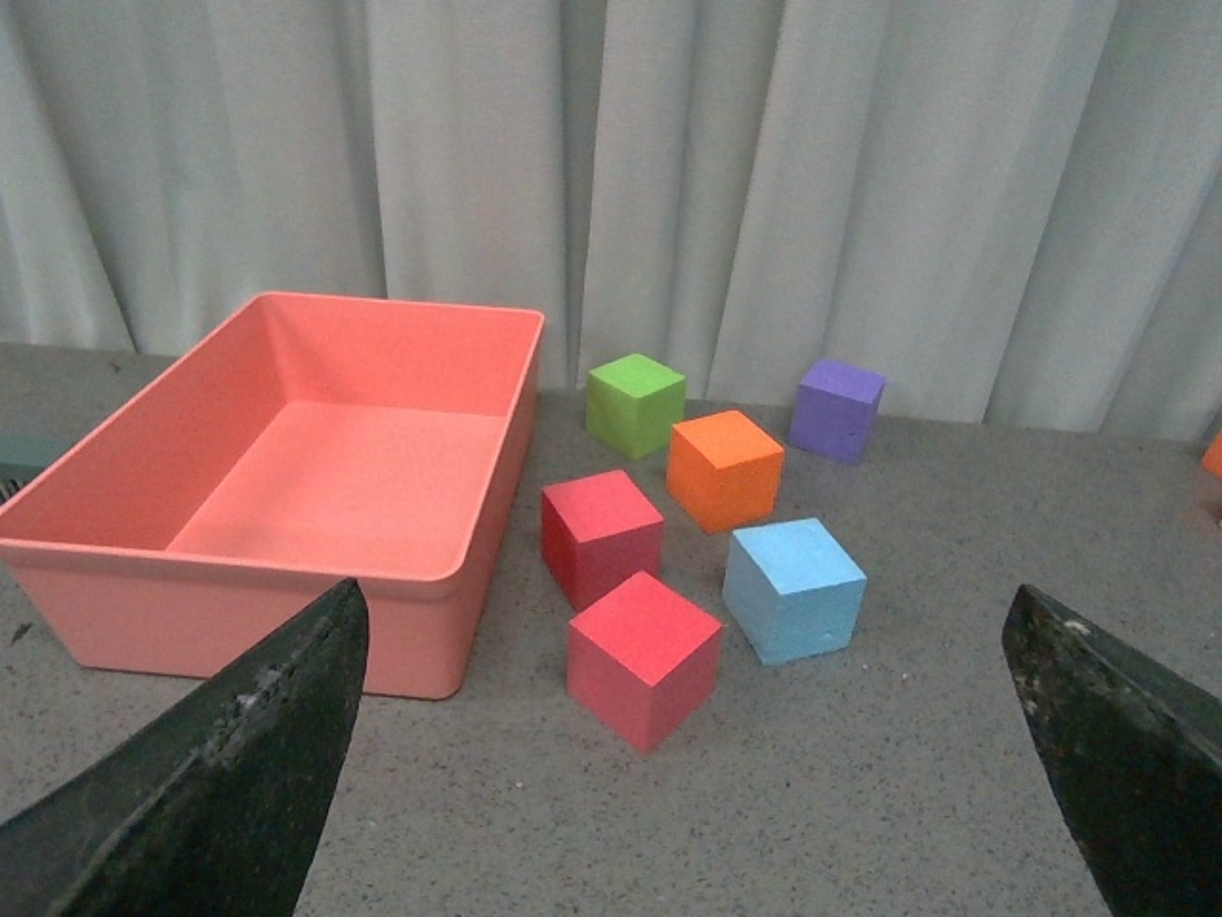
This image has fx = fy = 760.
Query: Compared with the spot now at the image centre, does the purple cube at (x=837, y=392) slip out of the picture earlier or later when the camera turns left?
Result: earlier
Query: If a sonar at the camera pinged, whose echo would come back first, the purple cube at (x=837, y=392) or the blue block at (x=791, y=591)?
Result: the blue block
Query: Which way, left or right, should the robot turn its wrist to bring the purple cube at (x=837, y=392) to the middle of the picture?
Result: right
